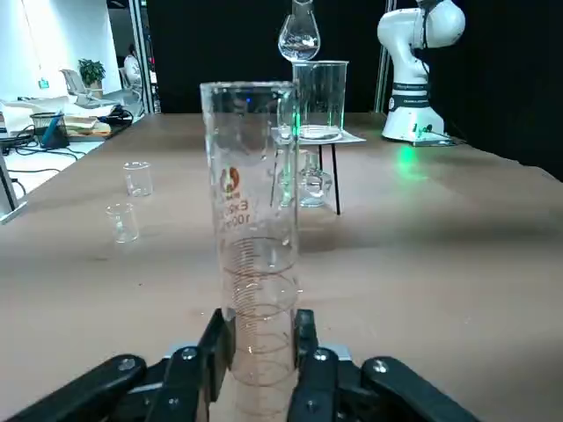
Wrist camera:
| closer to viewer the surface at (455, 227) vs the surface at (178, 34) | The surface at (455, 227) |
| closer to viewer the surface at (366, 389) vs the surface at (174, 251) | The surface at (366, 389) |
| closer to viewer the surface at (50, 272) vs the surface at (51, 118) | The surface at (50, 272) |
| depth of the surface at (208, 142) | 4.5 inches |
